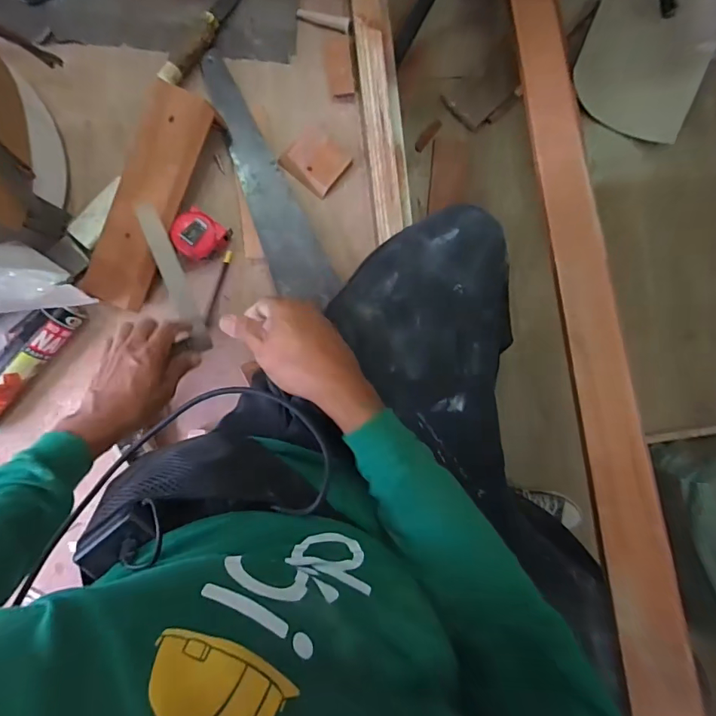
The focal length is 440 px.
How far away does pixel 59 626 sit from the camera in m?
0.182

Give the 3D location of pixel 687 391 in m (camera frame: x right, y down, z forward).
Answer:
(0.803, 0.082, 1.076)

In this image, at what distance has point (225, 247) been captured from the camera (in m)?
0.604

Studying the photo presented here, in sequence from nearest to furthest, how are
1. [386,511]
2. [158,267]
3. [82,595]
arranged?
[82,595] < [386,511] < [158,267]

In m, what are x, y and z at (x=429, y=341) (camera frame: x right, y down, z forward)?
(0.081, -0.019, 0.495)

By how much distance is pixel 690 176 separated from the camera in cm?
98.8

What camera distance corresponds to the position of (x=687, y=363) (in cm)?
104.9

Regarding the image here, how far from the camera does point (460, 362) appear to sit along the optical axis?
1.646 feet

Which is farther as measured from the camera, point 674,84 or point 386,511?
point 674,84

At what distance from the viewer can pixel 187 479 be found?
358mm

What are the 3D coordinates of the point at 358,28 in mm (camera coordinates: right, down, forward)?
(0, -436, 584)

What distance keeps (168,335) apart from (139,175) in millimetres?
224

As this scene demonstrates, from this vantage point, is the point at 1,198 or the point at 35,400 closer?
the point at 1,198

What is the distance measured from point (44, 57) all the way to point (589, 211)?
27.96 inches

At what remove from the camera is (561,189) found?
625mm

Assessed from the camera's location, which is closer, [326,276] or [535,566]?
[535,566]

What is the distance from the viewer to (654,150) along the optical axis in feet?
3.365

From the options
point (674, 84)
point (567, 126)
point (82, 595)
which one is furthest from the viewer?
point (674, 84)

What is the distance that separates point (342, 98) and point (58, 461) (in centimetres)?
56.9

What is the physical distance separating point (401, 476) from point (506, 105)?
942 millimetres

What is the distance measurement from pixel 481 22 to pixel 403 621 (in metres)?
1.172

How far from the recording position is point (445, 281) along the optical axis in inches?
19.80

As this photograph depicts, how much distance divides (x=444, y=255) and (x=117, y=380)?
15.19 inches
